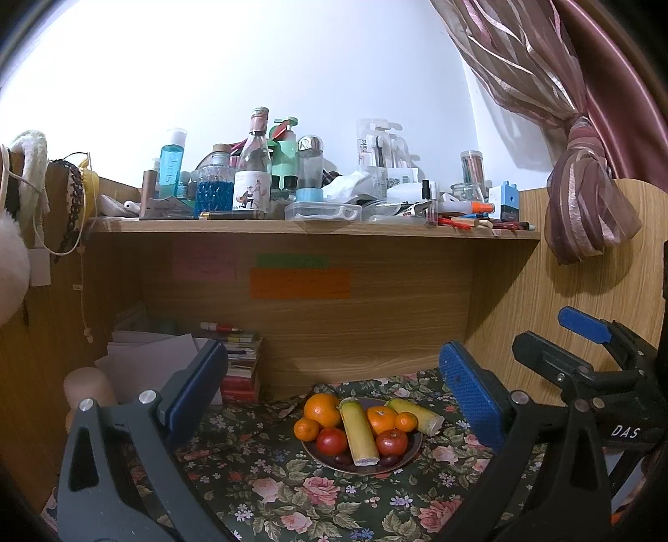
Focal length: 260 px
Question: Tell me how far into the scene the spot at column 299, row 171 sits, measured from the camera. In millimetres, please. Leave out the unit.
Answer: 398

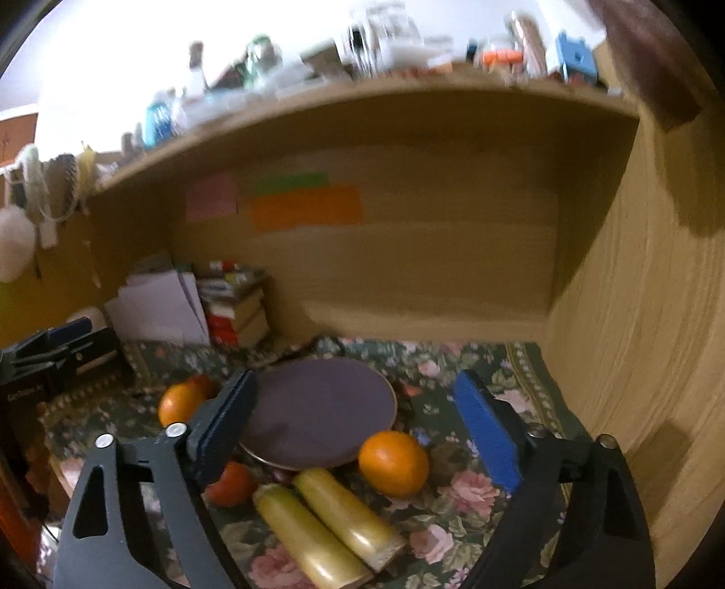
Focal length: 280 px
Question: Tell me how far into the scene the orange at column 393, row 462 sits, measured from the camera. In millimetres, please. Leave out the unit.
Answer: 193

